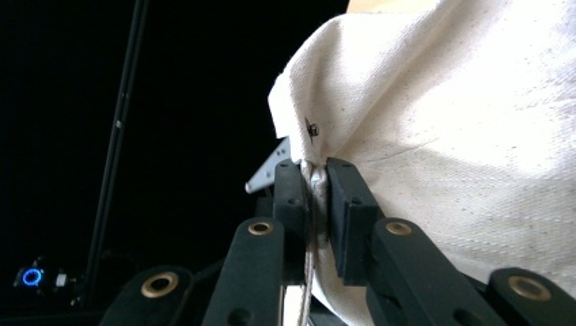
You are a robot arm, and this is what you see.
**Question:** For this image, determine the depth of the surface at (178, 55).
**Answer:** 1025 millimetres

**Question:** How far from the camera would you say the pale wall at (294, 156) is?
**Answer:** Not found

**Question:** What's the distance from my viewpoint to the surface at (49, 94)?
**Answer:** 916 millimetres

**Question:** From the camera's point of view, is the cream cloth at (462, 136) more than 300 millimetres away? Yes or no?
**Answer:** No

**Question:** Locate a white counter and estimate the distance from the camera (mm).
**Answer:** White counter not visible

